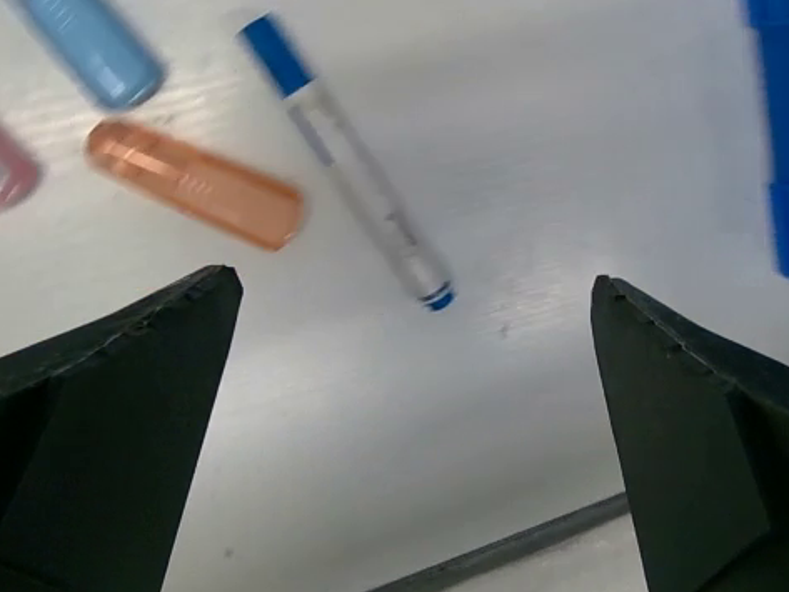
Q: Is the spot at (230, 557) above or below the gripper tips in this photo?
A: Below.
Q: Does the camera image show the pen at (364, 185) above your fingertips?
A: Yes.
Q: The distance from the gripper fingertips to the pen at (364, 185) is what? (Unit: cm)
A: 13.4 centimeters.
